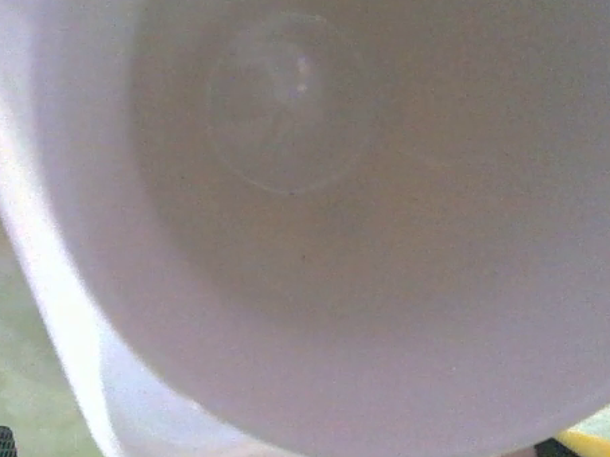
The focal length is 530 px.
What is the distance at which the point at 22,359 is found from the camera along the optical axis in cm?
15.7

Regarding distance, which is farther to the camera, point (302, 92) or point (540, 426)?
point (302, 92)

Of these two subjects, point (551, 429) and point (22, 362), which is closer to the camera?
point (551, 429)

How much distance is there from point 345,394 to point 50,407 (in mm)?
136

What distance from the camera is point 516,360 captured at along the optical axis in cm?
7.4

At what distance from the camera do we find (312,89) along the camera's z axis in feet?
0.469

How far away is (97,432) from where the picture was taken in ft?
0.498

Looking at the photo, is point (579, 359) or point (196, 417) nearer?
point (579, 359)

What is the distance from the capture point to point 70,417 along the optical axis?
0.540 ft

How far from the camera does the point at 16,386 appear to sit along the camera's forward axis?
0.159m

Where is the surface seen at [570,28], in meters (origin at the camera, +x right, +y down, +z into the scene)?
(0.041, -0.031, 0.088)

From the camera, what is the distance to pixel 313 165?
0.146 meters

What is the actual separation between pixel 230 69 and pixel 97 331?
85 millimetres

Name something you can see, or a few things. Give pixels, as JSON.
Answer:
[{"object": "pale pink cup", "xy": [343, 206]}]

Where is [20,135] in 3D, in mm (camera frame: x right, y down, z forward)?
(-76, -25, 137)

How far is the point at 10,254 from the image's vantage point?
0.149 m

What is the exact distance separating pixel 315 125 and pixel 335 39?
0.022 meters

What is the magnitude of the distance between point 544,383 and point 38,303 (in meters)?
0.130
